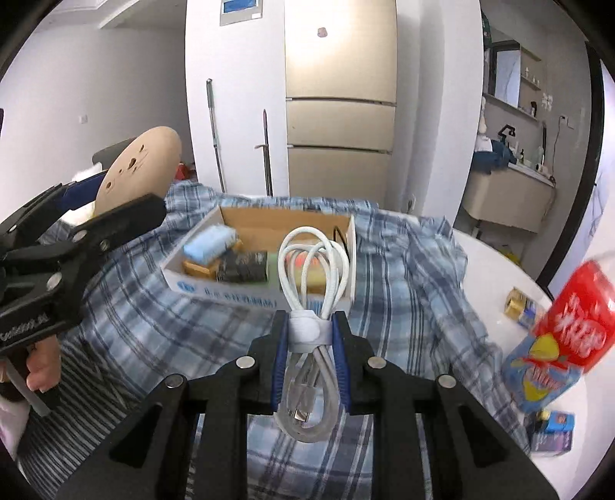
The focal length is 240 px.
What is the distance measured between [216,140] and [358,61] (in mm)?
1239

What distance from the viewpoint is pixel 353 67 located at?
79.4 cm

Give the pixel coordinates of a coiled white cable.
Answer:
(309, 330)

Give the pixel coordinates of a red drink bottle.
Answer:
[565,342]

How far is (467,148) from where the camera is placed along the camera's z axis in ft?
3.15

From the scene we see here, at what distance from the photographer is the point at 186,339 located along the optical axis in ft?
0.77

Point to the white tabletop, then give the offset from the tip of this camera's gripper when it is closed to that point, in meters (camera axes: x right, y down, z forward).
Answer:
(500,265), offset (0.369, -0.019, 0.211)

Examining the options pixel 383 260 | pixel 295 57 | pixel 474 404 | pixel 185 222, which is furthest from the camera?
pixel 295 57

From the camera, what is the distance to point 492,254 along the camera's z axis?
368 mm

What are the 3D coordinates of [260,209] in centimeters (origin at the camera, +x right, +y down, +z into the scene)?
(-7.9, -8.2, 39.5)

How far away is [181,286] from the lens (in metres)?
0.27

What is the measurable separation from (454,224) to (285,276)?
1965mm

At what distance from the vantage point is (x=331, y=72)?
828 millimetres

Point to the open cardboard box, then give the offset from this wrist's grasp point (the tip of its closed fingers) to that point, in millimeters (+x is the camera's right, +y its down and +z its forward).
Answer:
(265, 298), offset (-46, 9, 122)

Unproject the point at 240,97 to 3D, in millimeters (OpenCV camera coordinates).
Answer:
(-470, -1135, 1360)

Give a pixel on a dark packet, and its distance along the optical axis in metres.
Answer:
(242, 265), 0.285 metres

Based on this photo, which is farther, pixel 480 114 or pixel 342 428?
pixel 480 114

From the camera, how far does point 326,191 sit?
1.21 meters

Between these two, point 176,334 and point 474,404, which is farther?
point 176,334

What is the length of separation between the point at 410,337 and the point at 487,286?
0.634 feet

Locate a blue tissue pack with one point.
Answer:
(210, 240)

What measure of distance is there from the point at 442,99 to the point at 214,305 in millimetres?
1304

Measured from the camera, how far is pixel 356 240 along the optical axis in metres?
0.39
